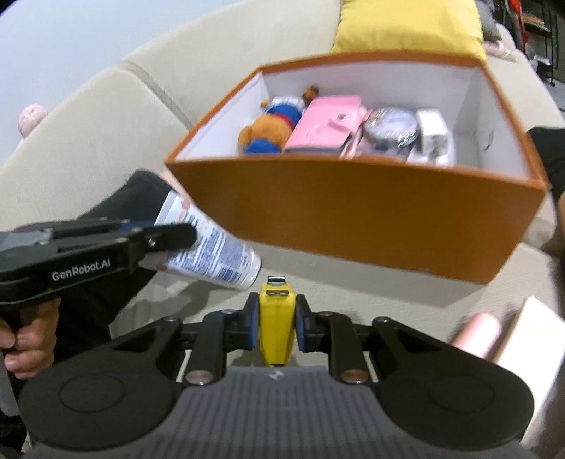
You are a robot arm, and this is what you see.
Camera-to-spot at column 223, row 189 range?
I'd estimate 21.4 centimetres.
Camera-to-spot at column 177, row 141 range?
I'd estimate 40.8 centimetres.
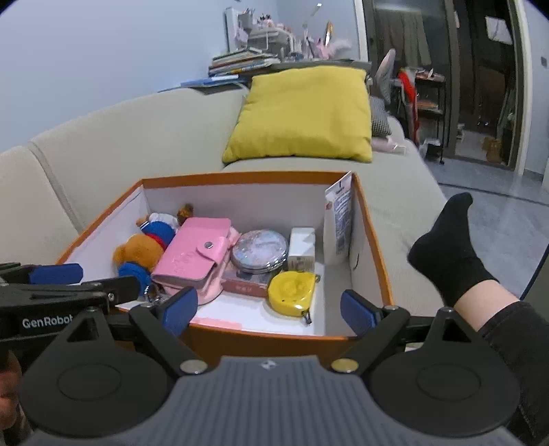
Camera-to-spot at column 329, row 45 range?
I'd estimate 160.1 centimetres.
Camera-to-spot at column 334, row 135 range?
I'd estimate 62.8 centimetres.
